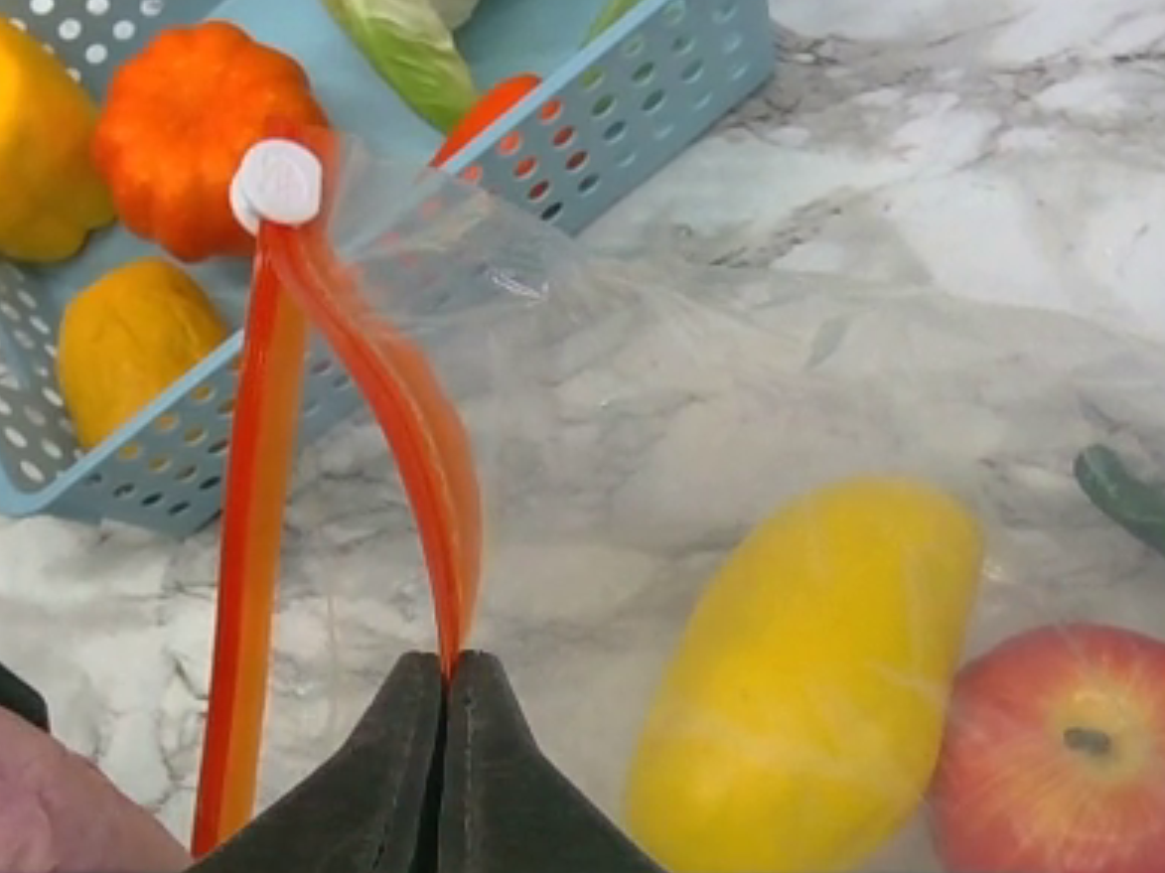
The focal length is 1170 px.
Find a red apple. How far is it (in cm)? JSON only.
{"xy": [1103, 785], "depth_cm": 24.2}
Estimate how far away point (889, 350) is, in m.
0.36
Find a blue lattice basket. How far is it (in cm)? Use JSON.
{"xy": [689, 28], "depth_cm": 34.4}
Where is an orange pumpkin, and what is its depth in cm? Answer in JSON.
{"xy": [204, 126], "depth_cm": 39.3}
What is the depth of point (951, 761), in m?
0.25
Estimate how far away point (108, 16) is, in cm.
45.9
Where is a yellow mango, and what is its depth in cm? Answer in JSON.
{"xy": [808, 668], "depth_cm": 24.6}
